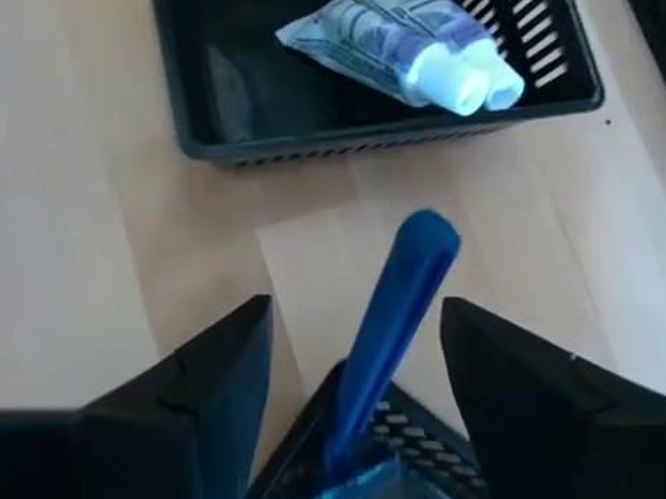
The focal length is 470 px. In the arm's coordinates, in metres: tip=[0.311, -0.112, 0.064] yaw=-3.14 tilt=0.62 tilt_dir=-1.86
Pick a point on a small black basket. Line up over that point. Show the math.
Small black basket: at (433, 450)
Going straight down, the gripper lands at: (304, 331)
Gap right in the image ≈ 0.043 m
Gap up in the image ≈ -0.042 m
Image right, in the arm's axes = (cos(yaw), sin(yaw)) = (cos(-3.14), sin(-3.14)) = (-1.000, -0.002)
Image up, in the arm's axes = (-sin(yaw), cos(yaw)) = (0.002, -1.000)
Move = gap right * image right + gap up * image up = 0.043 * (-1.000, -0.002) + (-0.042) * (0.002, -1.000) = (-0.043, 0.042) m
New position = tip + move = (0.311, -0.112) + (-0.043, 0.042) = (0.268, -0.070) m
Length of the move = sqrt((-0.043)^2 + 0.042^2) = 0.060 m
Already lined up (within 0.02 m)? 0.060 >= 0.02, so no
